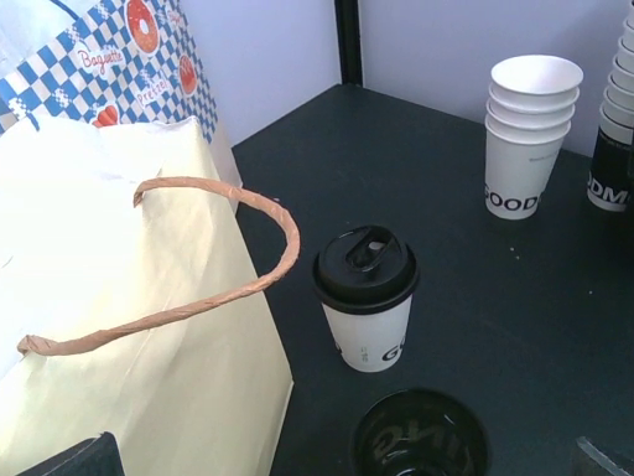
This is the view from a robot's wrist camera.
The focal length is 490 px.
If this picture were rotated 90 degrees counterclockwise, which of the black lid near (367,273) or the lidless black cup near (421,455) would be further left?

The black lid.

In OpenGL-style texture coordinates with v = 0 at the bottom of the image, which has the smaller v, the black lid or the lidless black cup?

The lidless black cup.

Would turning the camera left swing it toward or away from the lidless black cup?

Away from.

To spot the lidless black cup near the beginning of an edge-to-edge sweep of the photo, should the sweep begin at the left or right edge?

Right.

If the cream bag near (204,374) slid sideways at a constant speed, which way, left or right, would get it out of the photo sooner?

Left.

